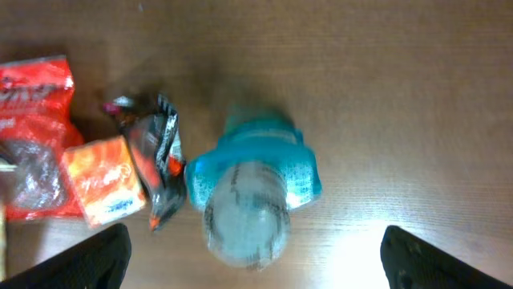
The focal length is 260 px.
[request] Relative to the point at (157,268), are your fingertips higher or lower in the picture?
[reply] higher
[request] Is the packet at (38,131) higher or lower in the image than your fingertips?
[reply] higher
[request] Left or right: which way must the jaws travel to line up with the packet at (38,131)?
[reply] left
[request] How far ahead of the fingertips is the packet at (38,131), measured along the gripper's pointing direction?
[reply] ~145 mm
